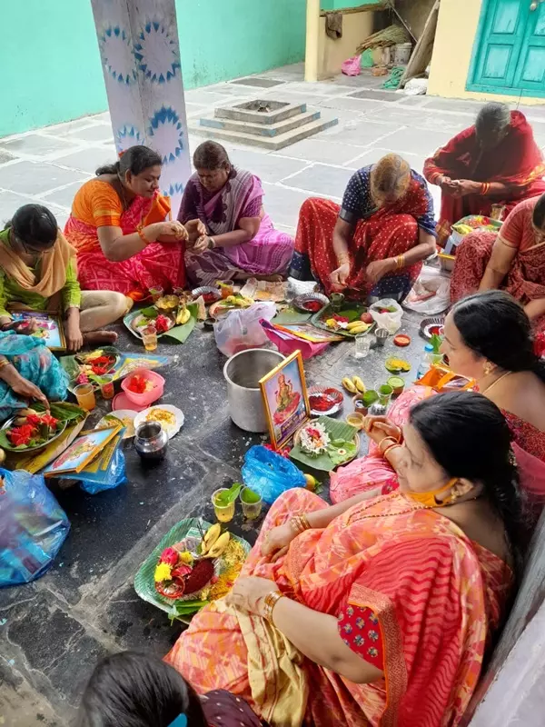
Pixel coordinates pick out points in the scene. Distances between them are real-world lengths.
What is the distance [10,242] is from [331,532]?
2.72 m

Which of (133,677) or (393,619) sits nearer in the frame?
(133,677)

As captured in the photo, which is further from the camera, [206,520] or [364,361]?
[364,361]

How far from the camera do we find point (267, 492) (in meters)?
2.55

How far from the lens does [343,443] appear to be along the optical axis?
9.35ft

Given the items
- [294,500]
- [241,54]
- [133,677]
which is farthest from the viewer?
[241,54]

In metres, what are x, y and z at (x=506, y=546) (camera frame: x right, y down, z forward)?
(0.62, 0.48, 1.34)

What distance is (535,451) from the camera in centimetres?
191

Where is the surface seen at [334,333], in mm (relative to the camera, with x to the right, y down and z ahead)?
(470, -230, 3840)

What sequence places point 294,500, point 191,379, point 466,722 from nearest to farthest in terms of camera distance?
1. point 466,722
2. point 294,500
3. point 191,379

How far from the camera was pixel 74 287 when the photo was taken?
11.9 ft

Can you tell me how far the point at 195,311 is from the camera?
162 inches

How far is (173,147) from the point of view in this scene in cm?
487

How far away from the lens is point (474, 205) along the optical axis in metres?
4.71

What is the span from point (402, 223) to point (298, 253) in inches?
37.4

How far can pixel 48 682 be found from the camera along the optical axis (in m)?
1.92

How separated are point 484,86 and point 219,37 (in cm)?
640

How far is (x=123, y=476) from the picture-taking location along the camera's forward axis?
2670 millimetres

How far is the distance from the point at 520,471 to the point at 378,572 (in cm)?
62

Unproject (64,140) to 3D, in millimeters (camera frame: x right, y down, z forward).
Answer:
(-3669, -3924, 8945)

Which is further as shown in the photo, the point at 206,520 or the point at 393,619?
the point at 206,520

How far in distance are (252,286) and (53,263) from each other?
1676 mm

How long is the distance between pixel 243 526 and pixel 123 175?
8.89 ft
